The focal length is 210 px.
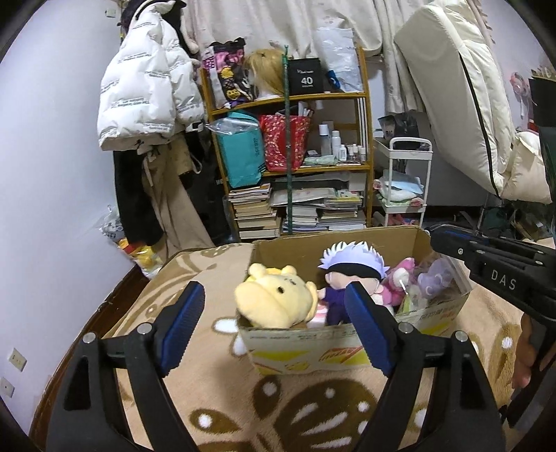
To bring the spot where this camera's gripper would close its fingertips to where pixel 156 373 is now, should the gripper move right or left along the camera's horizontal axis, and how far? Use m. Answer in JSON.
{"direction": "left", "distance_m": 0.038}

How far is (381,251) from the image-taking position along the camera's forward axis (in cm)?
28.7

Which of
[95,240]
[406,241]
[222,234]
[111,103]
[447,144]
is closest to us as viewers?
[406,241]

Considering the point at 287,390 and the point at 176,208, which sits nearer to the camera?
the point at 287,390

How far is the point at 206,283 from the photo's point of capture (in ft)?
1.263

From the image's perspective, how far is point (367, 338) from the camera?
78 millimetres

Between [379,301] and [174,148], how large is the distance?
39.04 inches

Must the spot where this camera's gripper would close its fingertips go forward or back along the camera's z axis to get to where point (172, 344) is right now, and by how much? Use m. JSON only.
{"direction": "back", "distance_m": 0.063}

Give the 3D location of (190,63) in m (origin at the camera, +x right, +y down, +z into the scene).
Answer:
(-0.351, -0.681, 0.649)

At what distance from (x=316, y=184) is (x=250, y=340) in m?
0.924

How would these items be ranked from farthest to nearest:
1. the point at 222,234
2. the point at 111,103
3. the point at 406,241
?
the point at 222,234, the point at 111,103, the point at 406,241

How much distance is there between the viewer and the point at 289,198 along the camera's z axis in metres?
0.873

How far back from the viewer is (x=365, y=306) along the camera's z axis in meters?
0.087

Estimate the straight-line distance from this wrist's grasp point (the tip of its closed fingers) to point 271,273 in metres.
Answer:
0.074

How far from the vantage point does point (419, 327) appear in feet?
0.529

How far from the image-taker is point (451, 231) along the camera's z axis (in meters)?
0.138

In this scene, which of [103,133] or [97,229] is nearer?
[103,133]

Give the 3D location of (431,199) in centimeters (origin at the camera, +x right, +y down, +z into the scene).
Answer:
(102.4, -17.8, 112.5)

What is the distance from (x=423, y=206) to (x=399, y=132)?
325 millimetres

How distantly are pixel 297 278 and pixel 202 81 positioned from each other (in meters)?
0.917

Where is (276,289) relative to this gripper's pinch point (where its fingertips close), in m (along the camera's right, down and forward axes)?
(0.002, 0.019, 0.048)

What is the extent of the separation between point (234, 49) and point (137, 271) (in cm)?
126.5

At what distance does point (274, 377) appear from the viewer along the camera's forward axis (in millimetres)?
215

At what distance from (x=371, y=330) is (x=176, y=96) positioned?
2.943ft

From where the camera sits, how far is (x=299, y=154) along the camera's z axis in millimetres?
897

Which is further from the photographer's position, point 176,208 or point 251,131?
point 176,208

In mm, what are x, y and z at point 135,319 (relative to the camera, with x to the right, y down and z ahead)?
(-281, 187, 336)
